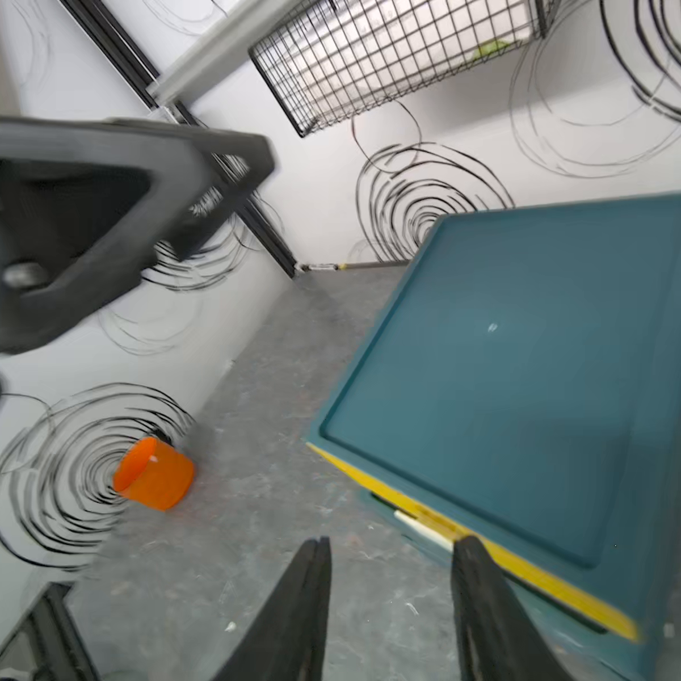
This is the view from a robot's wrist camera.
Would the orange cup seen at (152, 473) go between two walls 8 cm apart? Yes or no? No.
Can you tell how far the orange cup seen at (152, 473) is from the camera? 58.3 cm.
